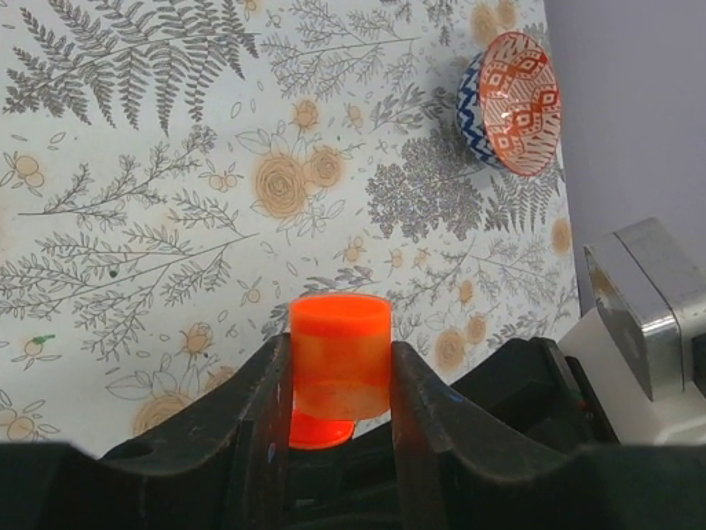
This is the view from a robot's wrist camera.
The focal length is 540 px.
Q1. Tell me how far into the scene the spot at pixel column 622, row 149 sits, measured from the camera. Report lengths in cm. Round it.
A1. Depth: 60 cm.

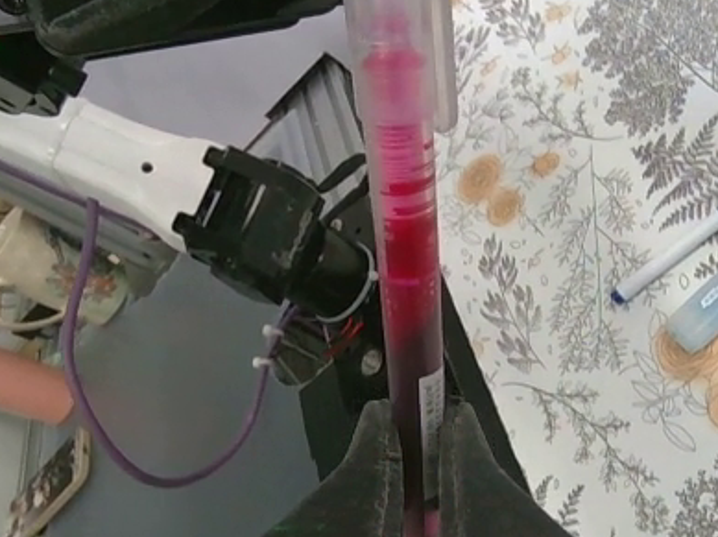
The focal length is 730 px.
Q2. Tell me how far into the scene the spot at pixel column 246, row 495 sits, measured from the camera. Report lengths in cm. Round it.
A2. Depth: 55 cm.

